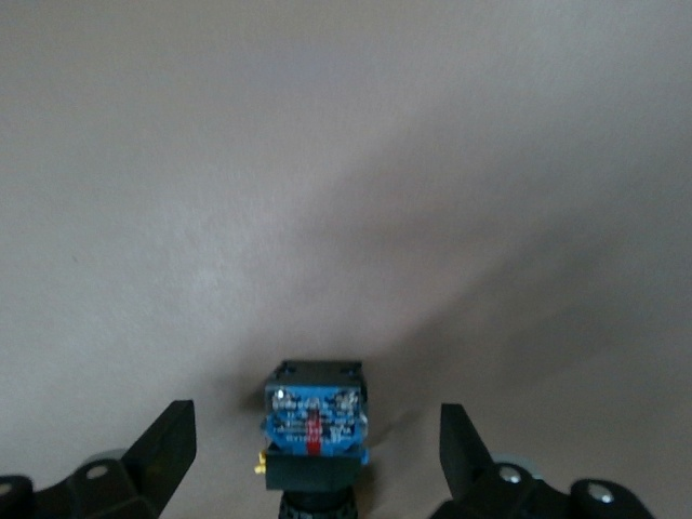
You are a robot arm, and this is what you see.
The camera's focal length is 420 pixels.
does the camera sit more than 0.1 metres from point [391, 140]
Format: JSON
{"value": true}

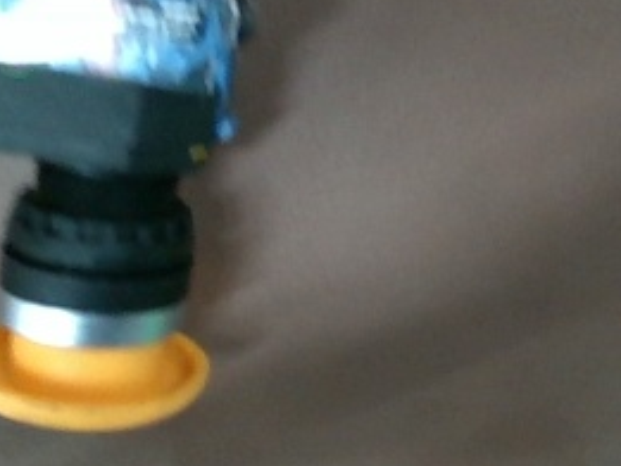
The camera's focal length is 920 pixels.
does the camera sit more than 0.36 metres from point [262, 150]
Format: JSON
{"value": false}

